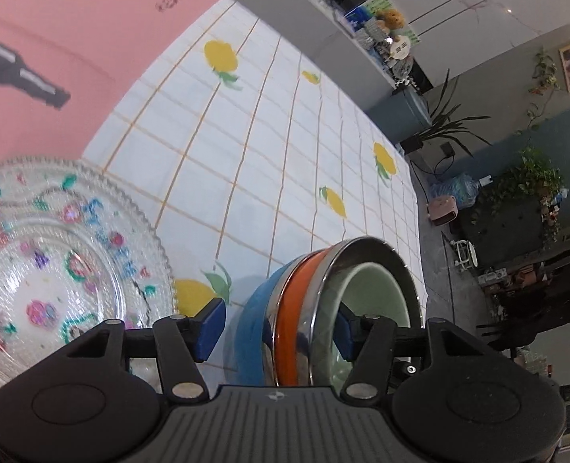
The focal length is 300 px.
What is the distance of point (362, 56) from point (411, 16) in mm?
440

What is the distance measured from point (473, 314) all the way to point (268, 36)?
9.293 feet

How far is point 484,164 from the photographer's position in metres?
1.968

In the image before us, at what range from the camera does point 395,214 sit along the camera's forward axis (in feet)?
1.561

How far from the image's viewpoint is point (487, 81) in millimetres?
1394

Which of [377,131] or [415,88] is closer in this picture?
[377,131]

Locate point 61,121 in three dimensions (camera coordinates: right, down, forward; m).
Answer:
(-0.150, -0.075, 0.147)

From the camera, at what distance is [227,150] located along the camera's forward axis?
0.248 metres

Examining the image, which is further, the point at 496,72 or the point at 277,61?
the point at 496,72

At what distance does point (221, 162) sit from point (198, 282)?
10.5cm

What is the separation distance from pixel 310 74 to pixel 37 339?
18.87 inches

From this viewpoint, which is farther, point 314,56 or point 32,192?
point 314,56

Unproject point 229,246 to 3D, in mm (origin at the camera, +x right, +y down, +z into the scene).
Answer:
(-42, 11, 217)

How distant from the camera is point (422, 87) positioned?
5.189ft

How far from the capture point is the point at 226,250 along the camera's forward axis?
21.5 cm

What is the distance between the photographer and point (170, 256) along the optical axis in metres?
0.182

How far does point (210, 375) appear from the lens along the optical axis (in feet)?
0.564

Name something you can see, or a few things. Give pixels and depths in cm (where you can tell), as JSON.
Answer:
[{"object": "grey counter", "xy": [314, 29], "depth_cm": 116.5}, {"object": "flower-painted glass plate", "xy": [48, 267]}, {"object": "lemon-print tablecloth", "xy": [274, 148], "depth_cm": 29.6}, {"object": "blue bowl", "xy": [253, 326]}, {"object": "pink mat", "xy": [36, 88]}]
